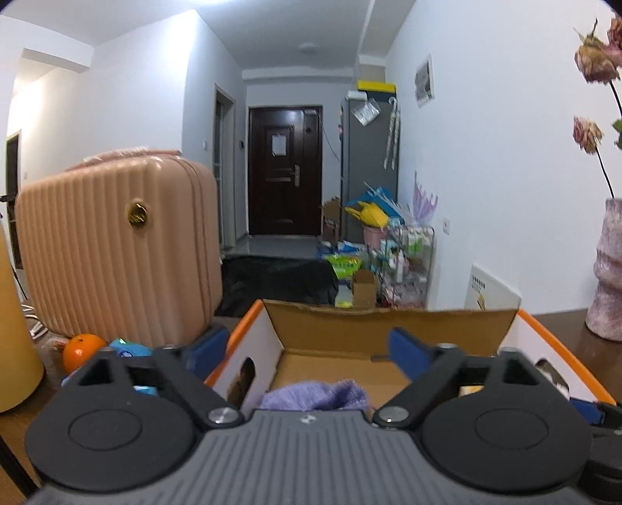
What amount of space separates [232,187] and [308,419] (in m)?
3.88

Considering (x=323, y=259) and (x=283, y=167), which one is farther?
(x=283, y=167)

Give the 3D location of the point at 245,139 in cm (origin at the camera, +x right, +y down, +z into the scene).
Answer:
(-98.1, -183.0, 410.6)

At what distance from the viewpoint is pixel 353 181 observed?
2.72 m

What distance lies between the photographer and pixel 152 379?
0.08 meters

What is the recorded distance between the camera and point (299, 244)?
13.966ft

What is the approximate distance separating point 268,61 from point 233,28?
1126 millimetres

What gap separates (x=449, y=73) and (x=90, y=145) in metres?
3.18

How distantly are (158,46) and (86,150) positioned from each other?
4.185ft

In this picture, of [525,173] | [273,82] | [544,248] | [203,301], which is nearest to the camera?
[203,301]

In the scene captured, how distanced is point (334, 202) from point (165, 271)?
11.515 ft

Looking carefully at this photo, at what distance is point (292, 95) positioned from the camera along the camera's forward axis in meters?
3.95

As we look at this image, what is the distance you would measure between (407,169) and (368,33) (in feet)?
5.17

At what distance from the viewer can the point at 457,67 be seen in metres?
1.21

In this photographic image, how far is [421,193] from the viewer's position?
2.01 metres

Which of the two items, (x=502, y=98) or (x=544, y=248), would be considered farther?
(x=502, y=98)

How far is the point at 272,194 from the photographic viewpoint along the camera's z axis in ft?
14.52

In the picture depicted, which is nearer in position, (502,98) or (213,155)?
(502,98)

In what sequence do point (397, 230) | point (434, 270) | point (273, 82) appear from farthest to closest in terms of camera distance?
point (273, 82), point (397, 230), point (434, 270)

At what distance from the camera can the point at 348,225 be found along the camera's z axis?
2.84 meters

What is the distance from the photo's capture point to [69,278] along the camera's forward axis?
0.886 feet

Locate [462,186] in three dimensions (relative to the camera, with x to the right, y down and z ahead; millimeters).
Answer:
(817, -394, 1378)

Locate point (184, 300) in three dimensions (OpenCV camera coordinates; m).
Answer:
(-0.134, 0.044, 0.289)
